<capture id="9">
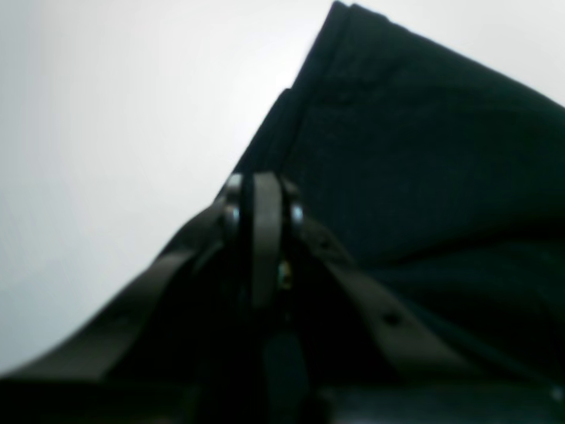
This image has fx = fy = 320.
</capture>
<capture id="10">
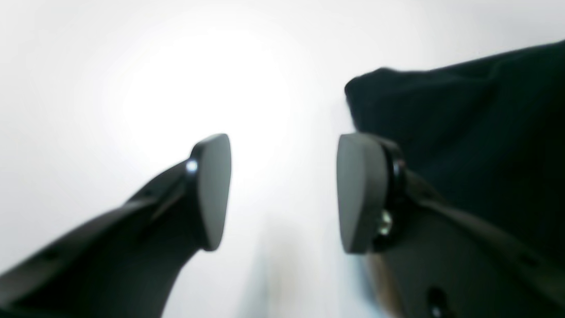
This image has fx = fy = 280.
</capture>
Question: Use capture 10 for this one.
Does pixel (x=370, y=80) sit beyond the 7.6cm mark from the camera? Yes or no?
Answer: yes

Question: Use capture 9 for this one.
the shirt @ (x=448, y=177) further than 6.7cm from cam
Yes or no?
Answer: yes

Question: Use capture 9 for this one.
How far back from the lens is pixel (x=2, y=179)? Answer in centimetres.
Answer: It's about 13.9cm away.

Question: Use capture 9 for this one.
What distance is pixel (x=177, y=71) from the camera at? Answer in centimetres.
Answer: It's roughly 15.6cm from the lens.

